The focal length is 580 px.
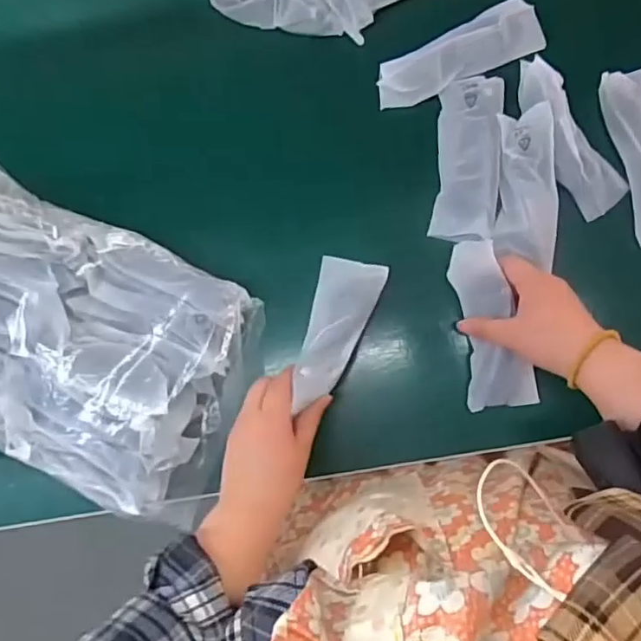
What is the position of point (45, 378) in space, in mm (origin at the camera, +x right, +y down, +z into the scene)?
(-224, 47, 497)

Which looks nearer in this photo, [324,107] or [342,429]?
[342,429]

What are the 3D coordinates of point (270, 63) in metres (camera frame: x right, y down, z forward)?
(-0.061, -0.324, 0.728)

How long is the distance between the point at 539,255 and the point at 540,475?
0.183m

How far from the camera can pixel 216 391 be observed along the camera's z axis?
0.540m

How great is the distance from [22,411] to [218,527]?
8.33 inches

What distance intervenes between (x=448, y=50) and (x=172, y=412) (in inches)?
15.42

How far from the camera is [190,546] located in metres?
0.400

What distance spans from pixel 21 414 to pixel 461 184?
16.61 inches

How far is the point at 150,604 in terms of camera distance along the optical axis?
0.372 metres

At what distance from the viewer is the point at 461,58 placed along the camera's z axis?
0.490 metres

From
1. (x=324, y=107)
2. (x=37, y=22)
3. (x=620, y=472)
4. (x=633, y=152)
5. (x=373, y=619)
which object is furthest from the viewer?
(x=37, y=22)

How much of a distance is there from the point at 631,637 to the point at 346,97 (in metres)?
0.695

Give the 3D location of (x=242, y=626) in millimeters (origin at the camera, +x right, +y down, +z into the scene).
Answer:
(-31, 125, 244)

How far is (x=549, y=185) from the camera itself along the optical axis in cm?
48.3

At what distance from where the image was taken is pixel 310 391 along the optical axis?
0.479m

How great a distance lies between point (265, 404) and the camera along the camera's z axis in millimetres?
459

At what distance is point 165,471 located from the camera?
523mm

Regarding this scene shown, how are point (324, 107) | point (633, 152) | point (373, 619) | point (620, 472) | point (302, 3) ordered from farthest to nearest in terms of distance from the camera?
point (324, 107) → point (302, 3) → point (633, 152) → point (620, 472) → point (373, 619)

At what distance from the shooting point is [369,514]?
0.402 metres

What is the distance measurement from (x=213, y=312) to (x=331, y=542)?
0.706ft
